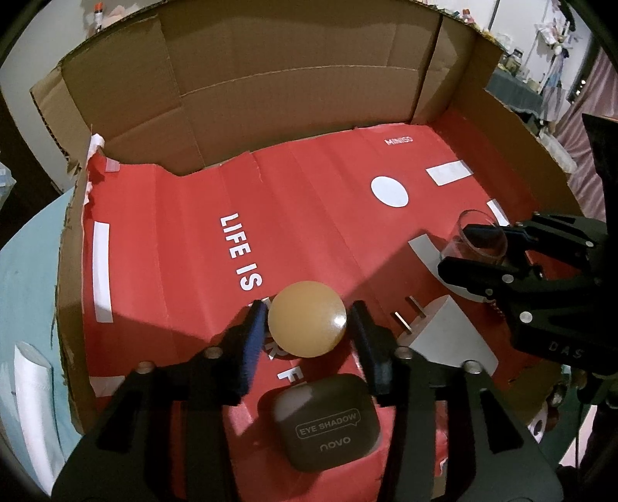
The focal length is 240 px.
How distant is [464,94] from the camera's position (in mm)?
184

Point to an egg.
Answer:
(306, 318)

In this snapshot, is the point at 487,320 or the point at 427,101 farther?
the point at 427,101

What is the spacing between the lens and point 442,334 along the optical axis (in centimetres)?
9.7

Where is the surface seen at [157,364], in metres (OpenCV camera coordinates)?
(-0.072, 0.057, 0.088)

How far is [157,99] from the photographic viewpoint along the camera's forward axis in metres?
0.106

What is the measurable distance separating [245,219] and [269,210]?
1.7cm

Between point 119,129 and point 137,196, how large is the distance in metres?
0.049

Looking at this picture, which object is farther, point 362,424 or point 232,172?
point 232,172

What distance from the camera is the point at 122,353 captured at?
79mm

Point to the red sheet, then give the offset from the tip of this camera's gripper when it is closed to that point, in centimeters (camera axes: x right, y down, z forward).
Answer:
[309, 200], offset (0.2, -6.6, 3.2)

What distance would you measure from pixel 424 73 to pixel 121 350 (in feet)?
0.997

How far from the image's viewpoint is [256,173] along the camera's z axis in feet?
0.559

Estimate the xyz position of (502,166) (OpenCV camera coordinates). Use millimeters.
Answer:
(207, -85, 178)

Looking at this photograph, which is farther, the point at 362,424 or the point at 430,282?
the point at 430,282

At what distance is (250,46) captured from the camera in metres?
0.105

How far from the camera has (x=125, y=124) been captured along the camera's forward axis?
106 mm

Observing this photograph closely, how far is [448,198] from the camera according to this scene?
17.7 centimetres

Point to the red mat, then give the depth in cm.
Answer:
(185,231), 14.1 cm
